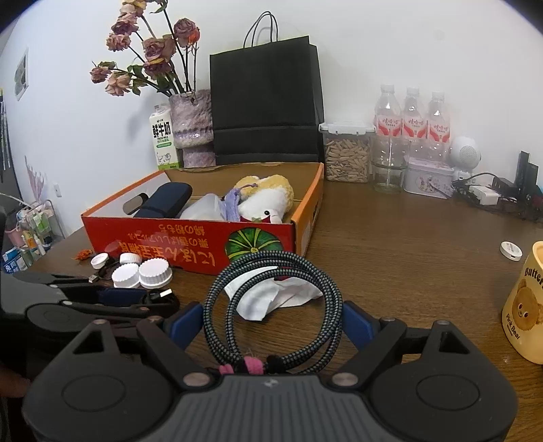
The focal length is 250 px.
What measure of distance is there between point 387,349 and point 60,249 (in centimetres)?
55.6

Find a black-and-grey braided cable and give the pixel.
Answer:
[272,306]

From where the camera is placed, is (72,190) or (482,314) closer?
(482,314)

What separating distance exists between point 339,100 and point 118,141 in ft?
2.730

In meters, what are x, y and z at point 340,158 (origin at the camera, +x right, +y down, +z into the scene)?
(0.144, -0.183, 0.501)

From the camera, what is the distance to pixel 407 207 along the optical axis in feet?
1.294

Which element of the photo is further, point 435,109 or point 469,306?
point 435,109

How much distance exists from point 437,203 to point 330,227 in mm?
252

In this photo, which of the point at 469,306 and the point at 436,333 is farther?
the point at 469,306

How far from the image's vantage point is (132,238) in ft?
0.921

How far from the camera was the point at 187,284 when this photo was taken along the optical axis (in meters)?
0.264

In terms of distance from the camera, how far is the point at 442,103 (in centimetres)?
40.6

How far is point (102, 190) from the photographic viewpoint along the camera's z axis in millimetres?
992

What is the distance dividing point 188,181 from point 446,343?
501 mm

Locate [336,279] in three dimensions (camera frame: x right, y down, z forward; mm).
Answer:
(66, 35, 254)

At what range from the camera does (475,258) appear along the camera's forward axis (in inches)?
9.91

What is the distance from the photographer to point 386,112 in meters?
0.461

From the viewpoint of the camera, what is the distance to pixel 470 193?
413 millimetres
